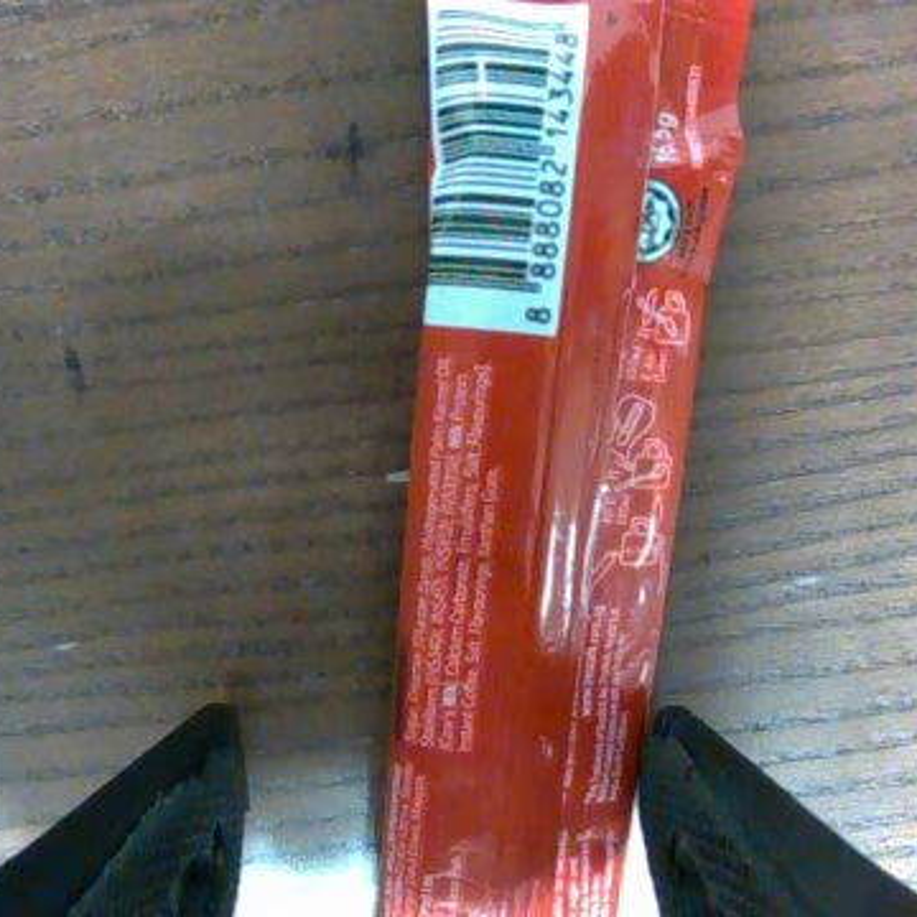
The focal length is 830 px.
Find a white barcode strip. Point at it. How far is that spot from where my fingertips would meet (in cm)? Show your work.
Where the fingertips would meet: at (428, 752), depth ≈ 9.5 cm
White barcode strip: at (508, 47), depth ≈ 7.7 cm
Ahead = object depth − fingertip depth = 7.7 − 9.5 = -1.8 cm
Right of the fingertips ≈ 0.8 cm
Down from the fingertips ≈ -7.2 cm
Total distance = √(ahead² + right² + down²) = √((-1.8)² + 0.8² + (-7.2)²) = 7.5 cm
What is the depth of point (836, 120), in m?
0.088
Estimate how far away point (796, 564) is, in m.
0.096
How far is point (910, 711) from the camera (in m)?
0.099
